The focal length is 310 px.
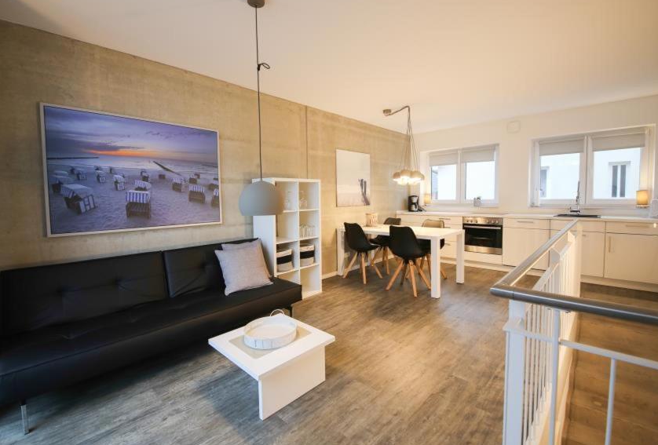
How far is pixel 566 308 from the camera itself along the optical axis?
0.96 metres

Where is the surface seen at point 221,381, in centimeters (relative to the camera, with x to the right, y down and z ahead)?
(-78, 116, 228)

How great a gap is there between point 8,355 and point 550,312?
3.40 m

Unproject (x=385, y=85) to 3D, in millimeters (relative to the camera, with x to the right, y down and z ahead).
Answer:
(657, -1597, 3567)

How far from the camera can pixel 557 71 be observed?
10.6ft

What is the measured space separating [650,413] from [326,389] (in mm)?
2336

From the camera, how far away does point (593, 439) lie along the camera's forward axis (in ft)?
7.30

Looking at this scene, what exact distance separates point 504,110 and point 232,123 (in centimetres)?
398

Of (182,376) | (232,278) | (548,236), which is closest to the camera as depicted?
(182,376)

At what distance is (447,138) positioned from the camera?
5872mm

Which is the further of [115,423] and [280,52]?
[280,52]

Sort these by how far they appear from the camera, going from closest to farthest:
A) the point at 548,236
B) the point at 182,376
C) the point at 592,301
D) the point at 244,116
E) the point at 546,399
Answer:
the point at 592,301 → the point at 546,399 → the point at 182,376 → the point at 244,116 → the point at 548,236

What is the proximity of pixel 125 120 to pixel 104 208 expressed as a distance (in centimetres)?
79

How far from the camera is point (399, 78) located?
3.34 meters

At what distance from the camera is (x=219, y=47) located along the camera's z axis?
2.64 m

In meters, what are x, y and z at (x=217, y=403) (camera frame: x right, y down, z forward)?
(-0.73, 1.18, 2.04)

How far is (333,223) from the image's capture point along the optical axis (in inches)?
191

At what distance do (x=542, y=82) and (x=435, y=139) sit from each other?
2542 millimetres

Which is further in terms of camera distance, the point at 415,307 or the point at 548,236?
the point at 548,236

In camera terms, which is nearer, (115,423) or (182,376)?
(115,423)

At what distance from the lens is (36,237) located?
2352 millimetres

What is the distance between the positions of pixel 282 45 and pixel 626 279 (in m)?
5.05

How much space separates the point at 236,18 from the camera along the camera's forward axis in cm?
220
